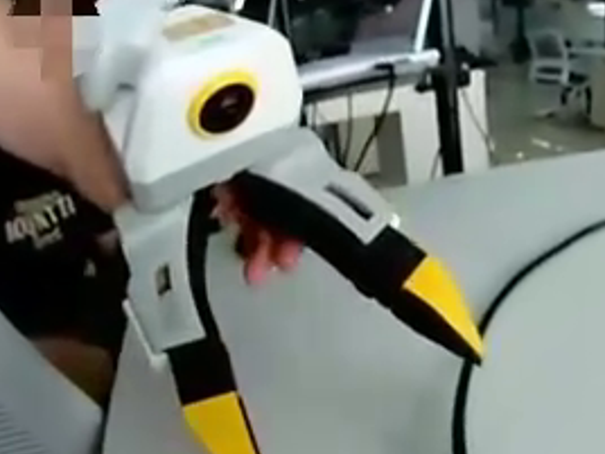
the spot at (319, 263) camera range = 404 millimeters
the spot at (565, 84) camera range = 3590 millimeters
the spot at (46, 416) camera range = 243 millimeters
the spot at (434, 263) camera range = 199 millimeters
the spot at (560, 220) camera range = 390 millimeters
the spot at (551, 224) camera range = 382 millimeters
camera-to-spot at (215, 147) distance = 181 millimeters
